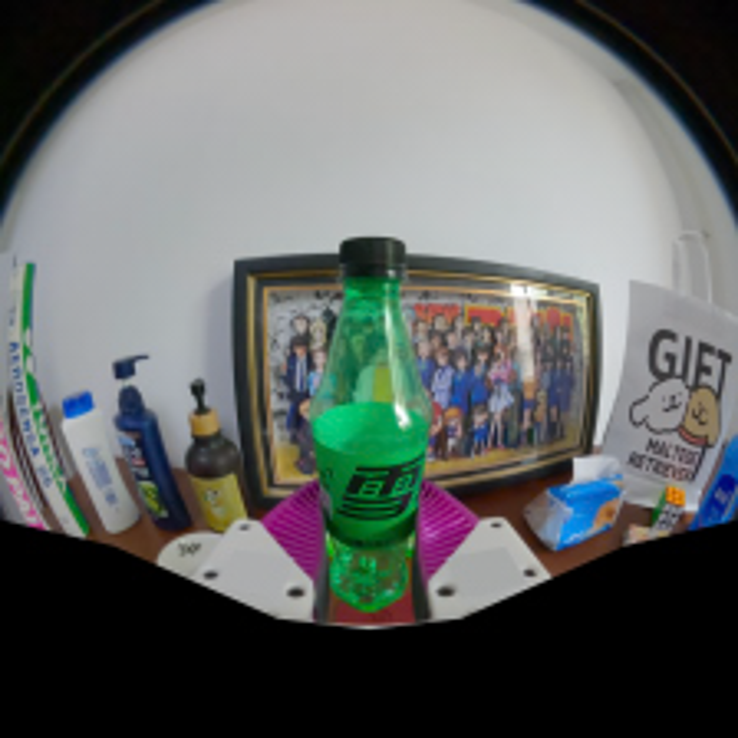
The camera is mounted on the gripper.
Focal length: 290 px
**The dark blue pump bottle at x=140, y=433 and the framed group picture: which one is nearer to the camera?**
The dark blue pump bottle is the nearer one.

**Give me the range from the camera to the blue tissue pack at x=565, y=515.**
Depth: 9.8 inches.

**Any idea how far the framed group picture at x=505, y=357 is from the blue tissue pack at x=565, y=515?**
approx 9.8 inches

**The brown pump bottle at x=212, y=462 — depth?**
It's 11.0 inches away.

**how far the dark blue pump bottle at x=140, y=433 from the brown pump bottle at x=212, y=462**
Straight line: 3.9 inches.

